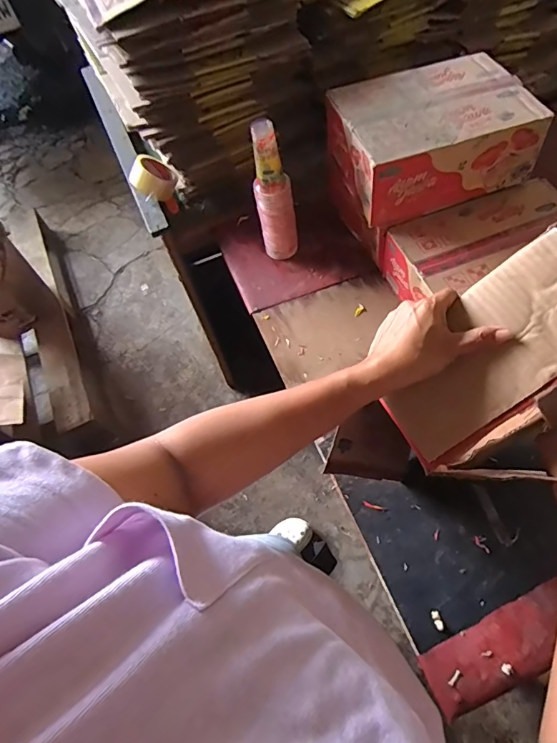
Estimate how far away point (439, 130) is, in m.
0.796
